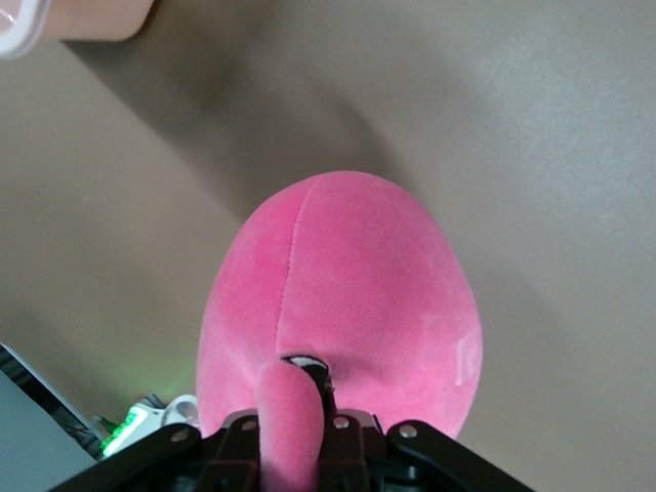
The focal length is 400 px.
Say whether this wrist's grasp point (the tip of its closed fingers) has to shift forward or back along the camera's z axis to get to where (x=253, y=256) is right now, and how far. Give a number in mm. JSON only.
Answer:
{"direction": "forward", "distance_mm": 24}

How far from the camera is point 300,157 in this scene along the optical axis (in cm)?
40.8

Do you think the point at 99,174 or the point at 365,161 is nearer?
the point at 365,161

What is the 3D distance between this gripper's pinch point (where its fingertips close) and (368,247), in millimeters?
68

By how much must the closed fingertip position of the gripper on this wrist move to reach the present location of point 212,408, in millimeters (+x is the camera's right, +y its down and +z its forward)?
(-39, 9, 5)

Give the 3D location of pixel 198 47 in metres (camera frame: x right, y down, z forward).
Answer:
(-0.134, -0.203, 0.400)

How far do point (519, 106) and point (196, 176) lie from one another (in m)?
0.339

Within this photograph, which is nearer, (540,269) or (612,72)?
(612,72)

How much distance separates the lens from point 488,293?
39.5cm

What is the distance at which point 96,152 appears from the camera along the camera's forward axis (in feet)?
1.610

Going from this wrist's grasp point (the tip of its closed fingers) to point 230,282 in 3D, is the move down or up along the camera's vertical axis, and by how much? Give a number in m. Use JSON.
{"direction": "up", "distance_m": 0.043}

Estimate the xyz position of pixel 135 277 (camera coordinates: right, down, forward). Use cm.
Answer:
(-26.9, 4.1, 54.6)

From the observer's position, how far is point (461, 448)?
104mm

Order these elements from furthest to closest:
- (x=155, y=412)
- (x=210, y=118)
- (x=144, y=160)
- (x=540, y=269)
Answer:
(x=155, y=412) > (x=144, y=160) > (x=210, y=118) > (x=540, y=269)

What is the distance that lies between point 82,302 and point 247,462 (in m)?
0.624

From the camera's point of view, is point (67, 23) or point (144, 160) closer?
point (67, 23)

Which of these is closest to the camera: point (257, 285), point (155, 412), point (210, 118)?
point (257, 285)

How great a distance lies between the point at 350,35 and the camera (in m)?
0.352

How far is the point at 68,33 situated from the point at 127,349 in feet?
1.454

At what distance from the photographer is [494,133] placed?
1.126 ft

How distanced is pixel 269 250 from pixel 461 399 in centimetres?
11.8

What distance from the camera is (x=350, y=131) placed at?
38.2 cm

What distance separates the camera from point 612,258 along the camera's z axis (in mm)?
348

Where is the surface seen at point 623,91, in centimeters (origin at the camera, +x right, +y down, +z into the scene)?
(22.7, -12.1, 30.4)

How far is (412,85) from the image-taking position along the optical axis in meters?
0.351

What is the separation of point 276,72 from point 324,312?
0.301m

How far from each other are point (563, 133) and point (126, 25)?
1.368 feet
